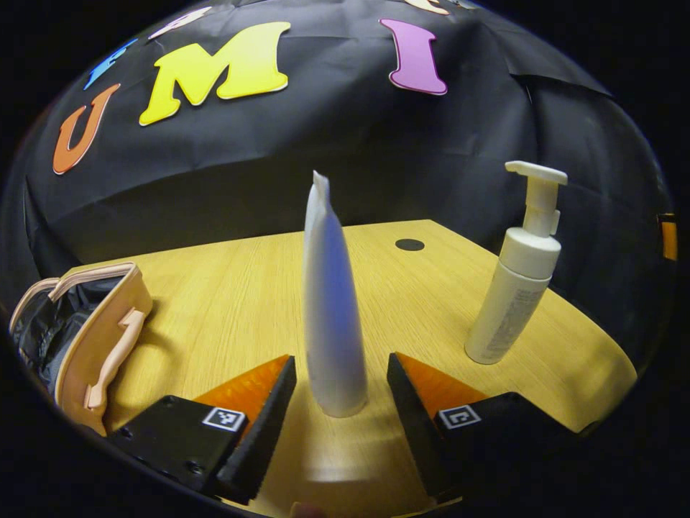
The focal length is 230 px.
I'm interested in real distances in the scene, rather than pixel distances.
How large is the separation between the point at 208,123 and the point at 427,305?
492 mm

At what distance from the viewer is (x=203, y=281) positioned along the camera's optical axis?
0.291 meters

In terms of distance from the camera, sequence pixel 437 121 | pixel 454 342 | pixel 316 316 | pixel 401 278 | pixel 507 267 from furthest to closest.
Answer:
1. pixel 437 121
2. pixel 401 278
3. pixel 454 342
4. pixel 507 267
5. pixel 316 316

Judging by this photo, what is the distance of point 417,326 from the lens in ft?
0.678

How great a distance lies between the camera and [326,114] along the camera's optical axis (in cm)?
34.5

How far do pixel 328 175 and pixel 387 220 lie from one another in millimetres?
170

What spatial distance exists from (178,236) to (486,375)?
55.8cm

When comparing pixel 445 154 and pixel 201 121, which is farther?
pixel 445 154

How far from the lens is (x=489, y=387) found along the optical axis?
0.423ft

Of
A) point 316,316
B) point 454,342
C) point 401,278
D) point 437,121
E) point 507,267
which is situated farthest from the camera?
point 437,121

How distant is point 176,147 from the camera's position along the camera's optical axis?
0.295 meters

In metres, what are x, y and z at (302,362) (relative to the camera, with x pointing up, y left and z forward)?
(-0.100, 0.036, 0.174)

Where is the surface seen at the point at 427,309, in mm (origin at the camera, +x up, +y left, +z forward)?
(-62, -88, 228)

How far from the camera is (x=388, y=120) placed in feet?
1.222

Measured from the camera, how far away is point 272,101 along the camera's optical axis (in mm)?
308

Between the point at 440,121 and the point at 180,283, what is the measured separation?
61.6 cm

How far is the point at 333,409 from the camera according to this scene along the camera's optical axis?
0.114 m

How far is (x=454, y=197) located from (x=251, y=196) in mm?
453

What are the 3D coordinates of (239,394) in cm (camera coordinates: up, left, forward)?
(-7.3, 5.1, 8.2)

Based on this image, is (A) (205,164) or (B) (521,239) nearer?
(B) (521,239)

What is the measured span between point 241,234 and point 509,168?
1.484ft

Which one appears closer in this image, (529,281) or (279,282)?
(529,281)

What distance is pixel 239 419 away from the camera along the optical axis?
5.8 cm
